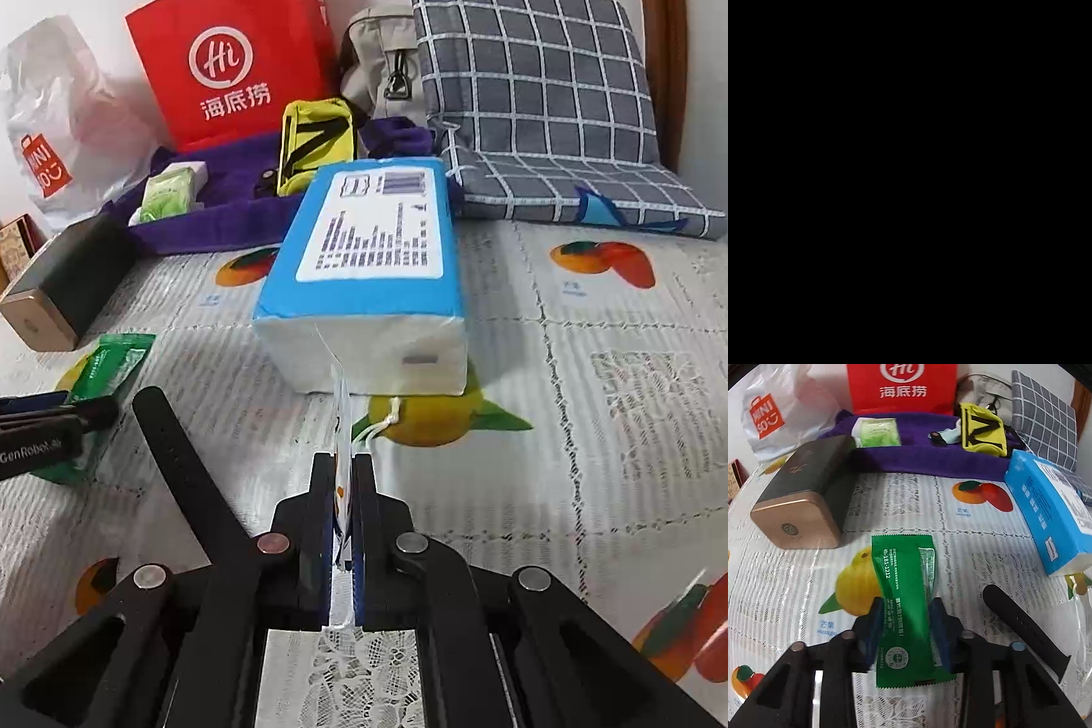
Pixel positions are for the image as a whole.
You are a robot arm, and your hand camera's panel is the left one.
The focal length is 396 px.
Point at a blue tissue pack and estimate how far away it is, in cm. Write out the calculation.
Pixel: (366, 285)
Opposite edges: (264, 283), (458, 275)
Size in pixels = √((458 − 264)² + (283 − 275)²) = 194 px
Physical size ≈ 8.5 cm
Depth = focal length × physical size / size in pixels = 396 × 8.5 / 194 = 17.4 cm
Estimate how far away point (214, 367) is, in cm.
22.6
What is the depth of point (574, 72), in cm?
26.8
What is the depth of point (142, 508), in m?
0.170
